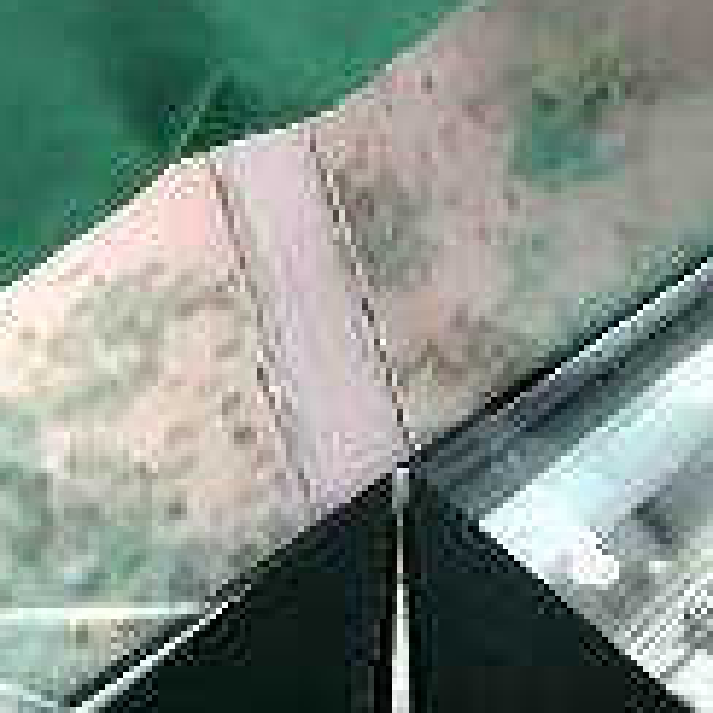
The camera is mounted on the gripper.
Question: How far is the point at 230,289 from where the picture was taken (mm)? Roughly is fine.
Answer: 441

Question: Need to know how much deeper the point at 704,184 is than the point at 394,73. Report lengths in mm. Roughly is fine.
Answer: 145

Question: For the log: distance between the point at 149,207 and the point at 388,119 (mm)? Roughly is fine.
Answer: 105

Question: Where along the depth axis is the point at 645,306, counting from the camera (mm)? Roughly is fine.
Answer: 612

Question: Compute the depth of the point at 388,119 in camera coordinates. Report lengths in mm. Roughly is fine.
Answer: 483

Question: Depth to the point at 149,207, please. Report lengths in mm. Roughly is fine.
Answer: 417

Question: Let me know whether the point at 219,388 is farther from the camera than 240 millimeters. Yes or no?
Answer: yes

